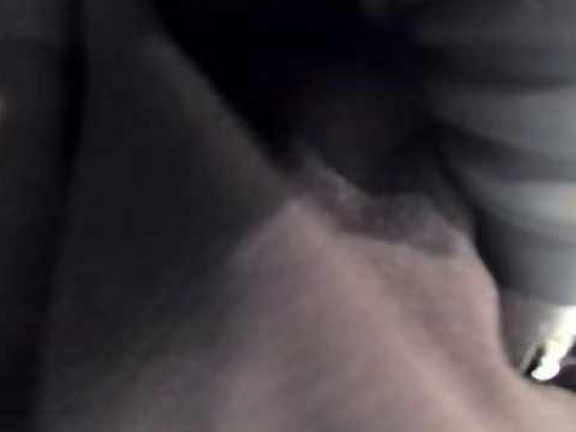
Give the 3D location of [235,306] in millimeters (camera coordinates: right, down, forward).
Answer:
(-12, 22, 92)

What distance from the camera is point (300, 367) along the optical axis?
0.268 feet

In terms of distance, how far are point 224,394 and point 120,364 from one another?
0.028 metres

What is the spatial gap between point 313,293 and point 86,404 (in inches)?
2.17

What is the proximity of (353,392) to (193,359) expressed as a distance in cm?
3.6

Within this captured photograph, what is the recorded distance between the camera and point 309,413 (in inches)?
3.01

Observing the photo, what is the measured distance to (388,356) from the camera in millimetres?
79

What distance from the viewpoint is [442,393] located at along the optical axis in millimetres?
77

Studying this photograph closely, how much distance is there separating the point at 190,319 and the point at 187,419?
0.069 feet

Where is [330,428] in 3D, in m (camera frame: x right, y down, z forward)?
(0.009, 0.042, 0.074)

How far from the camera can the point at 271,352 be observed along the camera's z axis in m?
0.084

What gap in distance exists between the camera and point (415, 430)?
70 millimetres

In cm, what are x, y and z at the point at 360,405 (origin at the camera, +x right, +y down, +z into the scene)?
(1.5, 3.8, 7.4)

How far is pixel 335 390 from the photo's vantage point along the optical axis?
77 millimetres

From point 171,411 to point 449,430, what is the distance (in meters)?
0.057

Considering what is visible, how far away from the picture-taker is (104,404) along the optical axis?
8.7cm

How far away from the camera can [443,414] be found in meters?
0.073
